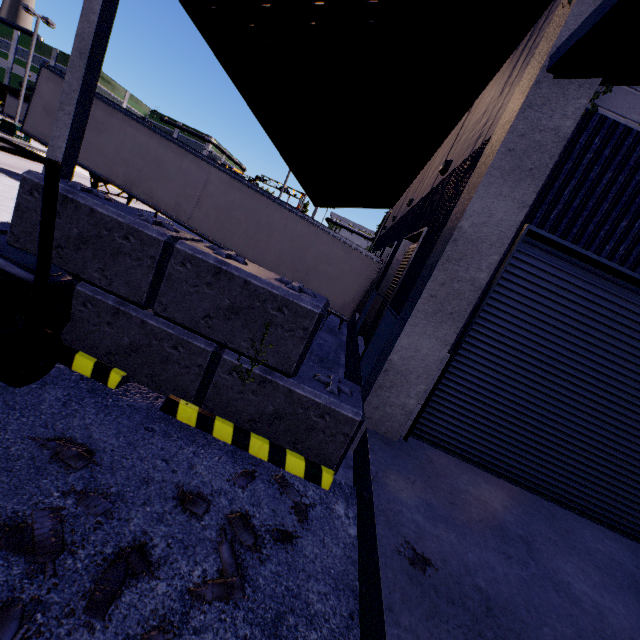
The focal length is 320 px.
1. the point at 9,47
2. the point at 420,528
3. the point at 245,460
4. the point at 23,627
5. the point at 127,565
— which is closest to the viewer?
the point at 23,627

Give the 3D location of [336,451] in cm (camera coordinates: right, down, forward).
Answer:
(21, 165, 401)

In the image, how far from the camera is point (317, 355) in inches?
437

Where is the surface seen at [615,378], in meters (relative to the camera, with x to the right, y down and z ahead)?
(4.33, 0.86, 4.68)

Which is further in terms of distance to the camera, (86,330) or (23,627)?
(86,330)

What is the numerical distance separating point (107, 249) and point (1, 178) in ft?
37.3

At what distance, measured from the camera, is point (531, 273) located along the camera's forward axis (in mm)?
4539

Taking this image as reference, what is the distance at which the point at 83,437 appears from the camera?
2982 millimetres

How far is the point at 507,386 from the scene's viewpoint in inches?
191

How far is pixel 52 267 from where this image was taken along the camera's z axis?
10.7ft

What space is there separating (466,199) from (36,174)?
5384 mm

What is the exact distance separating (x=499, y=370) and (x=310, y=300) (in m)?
3.17

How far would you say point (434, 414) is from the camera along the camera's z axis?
5043mm

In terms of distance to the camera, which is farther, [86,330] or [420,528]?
[86,330]

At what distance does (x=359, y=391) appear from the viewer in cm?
459

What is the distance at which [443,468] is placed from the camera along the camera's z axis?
4.62 m

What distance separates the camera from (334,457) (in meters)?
4.03

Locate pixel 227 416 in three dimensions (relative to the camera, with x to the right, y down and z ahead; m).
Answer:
(-1.18, 1.23, 4.07)

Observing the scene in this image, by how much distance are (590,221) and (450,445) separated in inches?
146

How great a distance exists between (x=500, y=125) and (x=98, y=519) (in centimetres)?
616

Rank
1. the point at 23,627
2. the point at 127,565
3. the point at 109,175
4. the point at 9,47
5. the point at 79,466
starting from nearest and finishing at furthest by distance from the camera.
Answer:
the point at 23,627, the point at 127,565, the point at 79,466, the point at 109,175, the point at 9,47

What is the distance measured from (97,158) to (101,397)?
13425 millimetres

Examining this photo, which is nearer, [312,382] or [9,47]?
[312,382]
